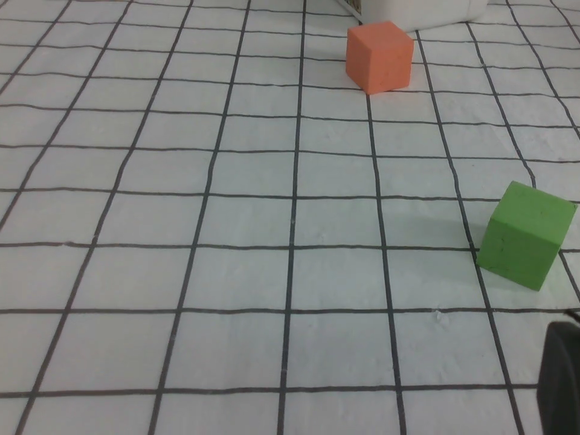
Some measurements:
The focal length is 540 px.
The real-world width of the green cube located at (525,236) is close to 1.5in.
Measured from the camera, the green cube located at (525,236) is 11.0in away.
